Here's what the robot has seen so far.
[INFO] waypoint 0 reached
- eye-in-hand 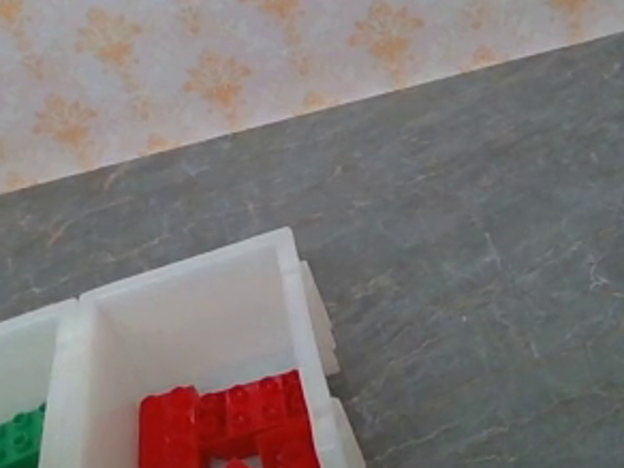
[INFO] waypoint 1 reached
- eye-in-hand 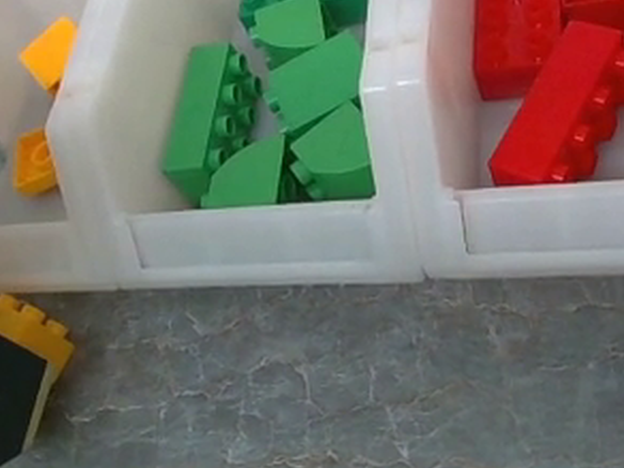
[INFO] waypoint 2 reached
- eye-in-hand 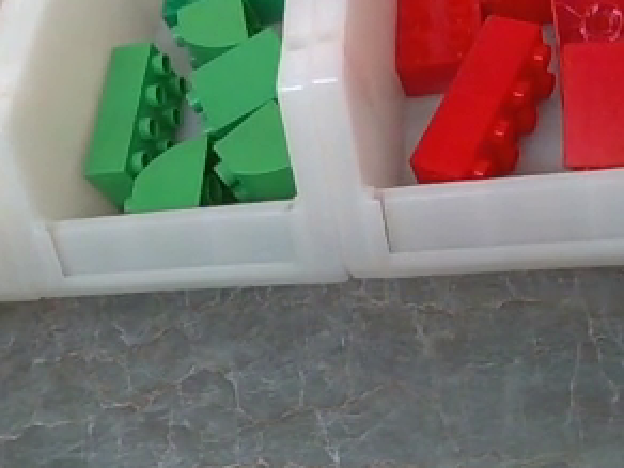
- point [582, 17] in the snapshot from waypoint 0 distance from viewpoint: 65 centimetres.
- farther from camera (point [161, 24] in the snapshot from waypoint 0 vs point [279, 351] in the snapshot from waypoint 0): Point [161, 24] in the snapshot from waypoint 0.
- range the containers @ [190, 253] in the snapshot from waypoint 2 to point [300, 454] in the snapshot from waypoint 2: 8 centimetres.
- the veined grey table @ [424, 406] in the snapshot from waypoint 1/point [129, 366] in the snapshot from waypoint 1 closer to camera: The veined grey table @ [424, 406] in the snapshot from waypoint 1.
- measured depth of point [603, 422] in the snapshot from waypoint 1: 26 centimetres.
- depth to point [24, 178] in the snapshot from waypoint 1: 39 centimetres.
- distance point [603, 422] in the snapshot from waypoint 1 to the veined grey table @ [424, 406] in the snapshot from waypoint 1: 6 centimetres.
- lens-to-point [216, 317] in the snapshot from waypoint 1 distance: 33 centimetres.
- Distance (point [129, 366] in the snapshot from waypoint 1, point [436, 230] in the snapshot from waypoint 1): 14 centimetres.
